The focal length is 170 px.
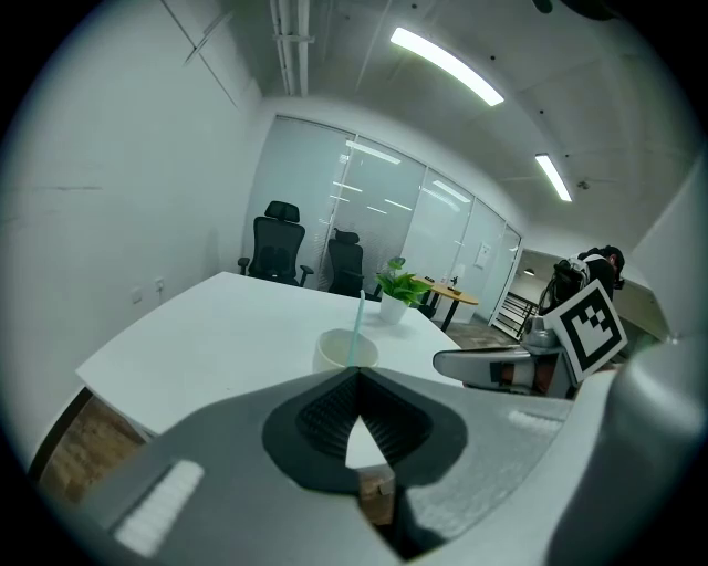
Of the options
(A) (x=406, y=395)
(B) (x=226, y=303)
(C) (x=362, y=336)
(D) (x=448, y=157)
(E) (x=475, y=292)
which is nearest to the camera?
(A) (x=406, y=395)

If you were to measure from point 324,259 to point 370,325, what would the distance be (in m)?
1.793

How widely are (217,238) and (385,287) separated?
6.875 feet

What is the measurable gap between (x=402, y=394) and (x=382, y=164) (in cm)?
246.0

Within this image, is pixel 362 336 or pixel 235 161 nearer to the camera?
pixel 362 336

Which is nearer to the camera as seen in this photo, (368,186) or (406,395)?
(406,395)

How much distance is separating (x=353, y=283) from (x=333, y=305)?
1.248 m

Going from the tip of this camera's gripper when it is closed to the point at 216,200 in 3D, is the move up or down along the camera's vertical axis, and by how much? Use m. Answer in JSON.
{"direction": "up", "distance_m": 0.955}

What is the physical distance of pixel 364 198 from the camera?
6.579 feet

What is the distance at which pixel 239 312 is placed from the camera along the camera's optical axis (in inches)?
14.65

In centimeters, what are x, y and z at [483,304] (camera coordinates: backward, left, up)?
(-305.1, -273.2, -43.1)

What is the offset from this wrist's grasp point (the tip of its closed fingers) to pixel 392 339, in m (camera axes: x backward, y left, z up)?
(-0.352, -0.096, -0.107)

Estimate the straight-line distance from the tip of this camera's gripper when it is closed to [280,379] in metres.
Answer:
0.213

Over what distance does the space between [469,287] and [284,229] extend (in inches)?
123.34

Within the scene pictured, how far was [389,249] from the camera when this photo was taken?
2.269m

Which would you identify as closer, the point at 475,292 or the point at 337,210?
the point at 337,210

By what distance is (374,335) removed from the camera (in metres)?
0.461

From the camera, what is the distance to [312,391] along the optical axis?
2.81 inches

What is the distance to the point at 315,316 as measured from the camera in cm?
47.6

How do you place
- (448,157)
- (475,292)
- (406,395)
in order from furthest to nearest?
(475,292)
(448,157)
(406,395)

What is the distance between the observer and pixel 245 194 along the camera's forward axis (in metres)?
1.690

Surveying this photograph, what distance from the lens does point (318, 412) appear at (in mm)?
67

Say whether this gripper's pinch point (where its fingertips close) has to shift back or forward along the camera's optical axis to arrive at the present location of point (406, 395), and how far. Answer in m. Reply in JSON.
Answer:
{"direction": "back", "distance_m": 0.040}

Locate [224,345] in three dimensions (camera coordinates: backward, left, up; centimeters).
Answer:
(-25.8, 25.0, -11.6)

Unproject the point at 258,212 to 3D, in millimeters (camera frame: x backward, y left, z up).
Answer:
(-1827, 1223, 900)

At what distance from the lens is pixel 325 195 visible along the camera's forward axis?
192.7 cm

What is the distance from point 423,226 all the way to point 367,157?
1204mm
